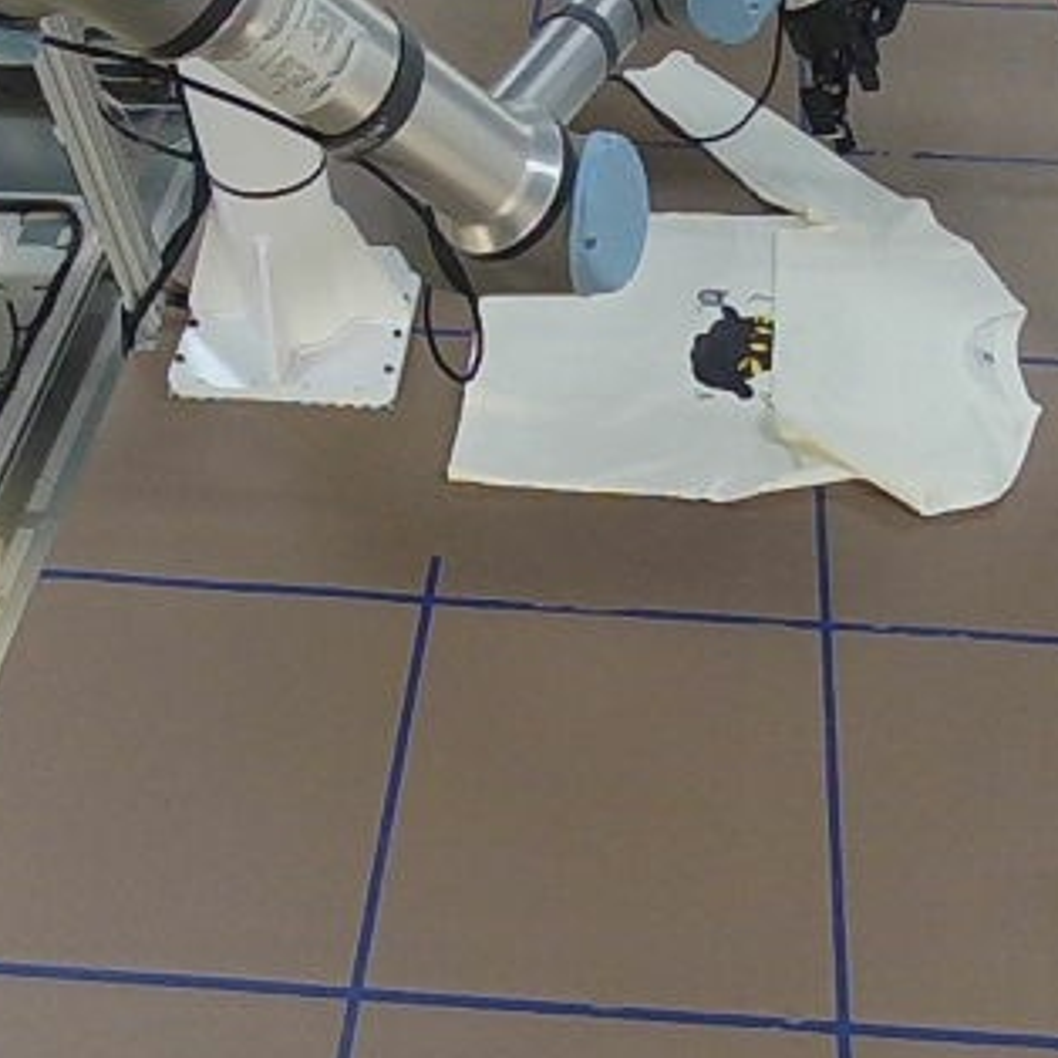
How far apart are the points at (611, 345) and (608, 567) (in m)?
0.330
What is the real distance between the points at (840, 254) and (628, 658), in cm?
67.0
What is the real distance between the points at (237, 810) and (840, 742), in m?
0.555
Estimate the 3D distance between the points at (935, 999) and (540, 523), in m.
0.610
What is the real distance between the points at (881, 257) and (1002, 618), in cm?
55.7
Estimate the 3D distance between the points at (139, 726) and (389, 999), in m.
0.367
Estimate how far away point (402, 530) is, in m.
1.307
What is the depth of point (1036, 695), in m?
1.191
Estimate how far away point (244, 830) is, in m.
1.108
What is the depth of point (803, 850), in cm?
109.9
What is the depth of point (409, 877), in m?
1.085
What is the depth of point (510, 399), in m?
1.404
